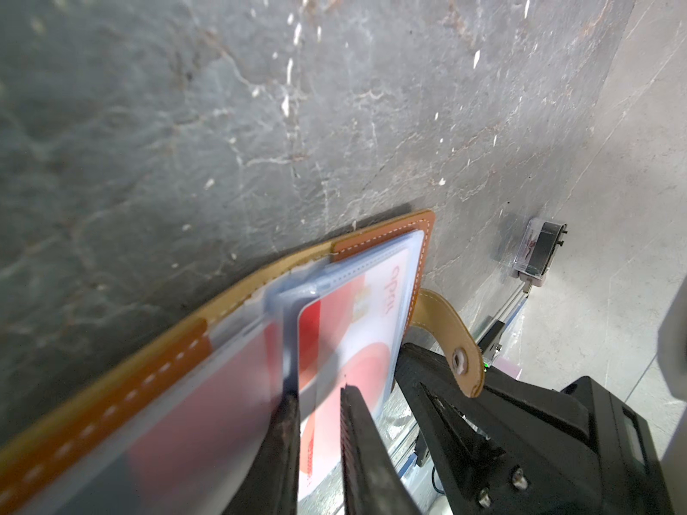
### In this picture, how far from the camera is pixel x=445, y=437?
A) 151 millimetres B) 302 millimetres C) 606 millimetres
A

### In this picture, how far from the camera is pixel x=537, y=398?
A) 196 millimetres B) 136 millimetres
B

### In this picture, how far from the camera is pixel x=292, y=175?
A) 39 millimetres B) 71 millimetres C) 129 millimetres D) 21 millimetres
B

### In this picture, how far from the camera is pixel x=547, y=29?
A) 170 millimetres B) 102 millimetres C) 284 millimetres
A

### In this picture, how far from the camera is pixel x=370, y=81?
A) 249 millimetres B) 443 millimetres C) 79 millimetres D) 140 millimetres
C

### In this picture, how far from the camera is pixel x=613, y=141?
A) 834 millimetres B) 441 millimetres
B

